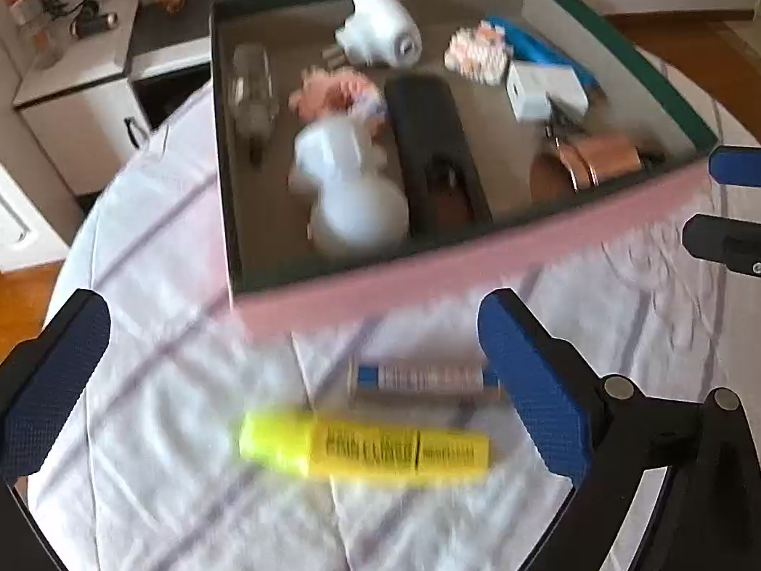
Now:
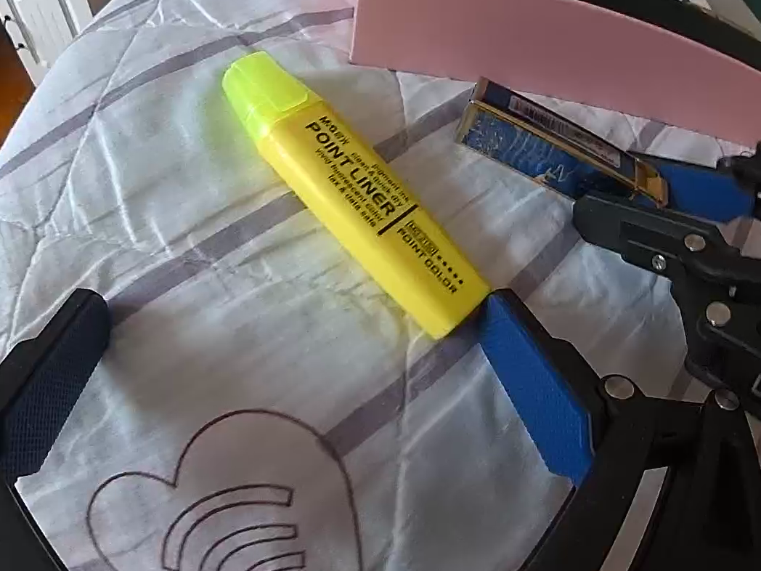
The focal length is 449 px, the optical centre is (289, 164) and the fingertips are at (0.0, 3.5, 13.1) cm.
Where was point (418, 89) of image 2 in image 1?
[311, 355]
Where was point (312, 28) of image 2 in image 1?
[216, 313]
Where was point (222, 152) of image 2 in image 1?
[188, 457]
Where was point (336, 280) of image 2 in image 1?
[288, 523]
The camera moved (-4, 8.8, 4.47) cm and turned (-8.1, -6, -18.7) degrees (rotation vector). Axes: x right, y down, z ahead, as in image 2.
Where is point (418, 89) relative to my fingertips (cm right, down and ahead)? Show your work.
Same point in image 1: (311, 355)
Lens distortion: too large to triangulate
Estimated depth ~ 15.4 cm
Right of the camera ~ 4.6 cm
Down from the camera ~ -2.7 cm
From the fingertips = (right, down, depth) - fingertips = (4.6, -2.7, 15.4) - (0.0, 3.5, 13.1) = (4.6, -6.2, 2.3) cm
Would the fingertips close on that exact spot? no
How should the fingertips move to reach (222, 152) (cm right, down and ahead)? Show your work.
Same point in image 1: (188, 457)
Lens distortion: too large to triangulate
Estimated depth ~ 13.4 cm
Right of the camera = (x - centre x) * depth / focal length = (222 - 289) * 13.4 / 449 = -2.0 cm
Down from the camera = (y - centre y) * depth / focal length = (152 - 164) * 13.4 / 449 = -0.4 cm
From the fingertips = (right, down, depth) - fingertips = (-2.0, -0.4, 13.4) - (0.0, 3.5, 13.1) = (-2.0, -3.9, 0.3) cm
Would the fingertips close on that exact spot? no
